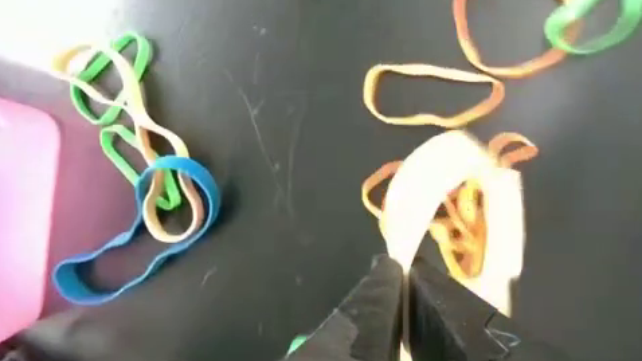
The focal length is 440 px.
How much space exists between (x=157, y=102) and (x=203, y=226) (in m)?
0.089

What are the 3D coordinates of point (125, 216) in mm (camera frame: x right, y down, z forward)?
(-138, 26, 321)

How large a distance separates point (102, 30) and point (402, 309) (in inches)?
12.14

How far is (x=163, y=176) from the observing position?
0.289m

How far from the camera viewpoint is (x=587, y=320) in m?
0.227

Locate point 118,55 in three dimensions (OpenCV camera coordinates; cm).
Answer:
(-13.0, -8.0, 29.8)

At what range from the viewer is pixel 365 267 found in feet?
0.876

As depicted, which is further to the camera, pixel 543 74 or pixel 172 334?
pixel 172 334

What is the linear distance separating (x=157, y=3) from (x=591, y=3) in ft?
0.843

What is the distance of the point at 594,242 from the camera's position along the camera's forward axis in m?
0.222

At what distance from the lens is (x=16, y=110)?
1.023ft

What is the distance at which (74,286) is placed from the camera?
331 millimetres

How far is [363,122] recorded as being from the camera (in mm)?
258

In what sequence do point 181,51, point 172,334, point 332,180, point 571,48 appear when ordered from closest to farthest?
1. point 571,48
2. point 332,180
3. point 181,51
4. point 172,334

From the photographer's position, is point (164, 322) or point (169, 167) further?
point (164, 322)

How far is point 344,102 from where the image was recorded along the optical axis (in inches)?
10.27

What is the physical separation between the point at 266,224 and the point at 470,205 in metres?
0.130

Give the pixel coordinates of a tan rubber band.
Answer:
(447, 208)
